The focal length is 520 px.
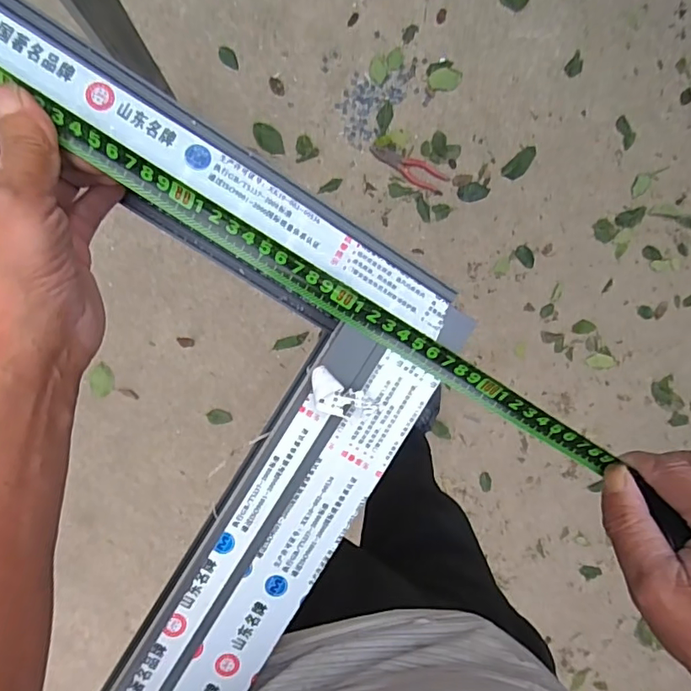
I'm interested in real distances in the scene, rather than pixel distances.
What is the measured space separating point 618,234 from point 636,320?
0.761ft

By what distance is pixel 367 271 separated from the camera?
0.288 metres

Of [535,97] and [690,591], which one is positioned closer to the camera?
[690,591]

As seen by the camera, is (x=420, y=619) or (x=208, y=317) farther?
(x=208, y=317)

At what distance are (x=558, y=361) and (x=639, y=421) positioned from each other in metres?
0.298

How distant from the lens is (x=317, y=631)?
0.357 metres

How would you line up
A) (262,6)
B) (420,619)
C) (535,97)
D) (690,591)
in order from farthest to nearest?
(535,97)
(262,6)
(420,619)
(690,591)

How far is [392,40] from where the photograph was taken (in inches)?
46.03

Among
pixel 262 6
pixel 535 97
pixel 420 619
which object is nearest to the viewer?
pixel 420 619

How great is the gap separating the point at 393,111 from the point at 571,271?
59.5 centimetres

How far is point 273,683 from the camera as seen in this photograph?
0.314 m

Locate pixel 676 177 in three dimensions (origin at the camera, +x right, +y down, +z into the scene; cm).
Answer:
(84.4, -42.9, 132.2)

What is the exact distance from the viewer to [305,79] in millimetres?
1148

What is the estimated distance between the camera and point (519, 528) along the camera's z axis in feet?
4.464

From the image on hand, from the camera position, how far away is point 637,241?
132.6cm

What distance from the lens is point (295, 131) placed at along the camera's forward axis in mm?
1159

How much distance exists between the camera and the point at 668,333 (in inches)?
54.29

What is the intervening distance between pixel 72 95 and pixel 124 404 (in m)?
1.032

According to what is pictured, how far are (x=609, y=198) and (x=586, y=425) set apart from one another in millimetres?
583

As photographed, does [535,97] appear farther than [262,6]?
Yes

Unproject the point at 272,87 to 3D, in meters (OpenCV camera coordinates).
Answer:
(-0.160, -0.569, 1.140)

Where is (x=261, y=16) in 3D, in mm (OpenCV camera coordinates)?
(-182, -713, 1122)

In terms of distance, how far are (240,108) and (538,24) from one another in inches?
28.30
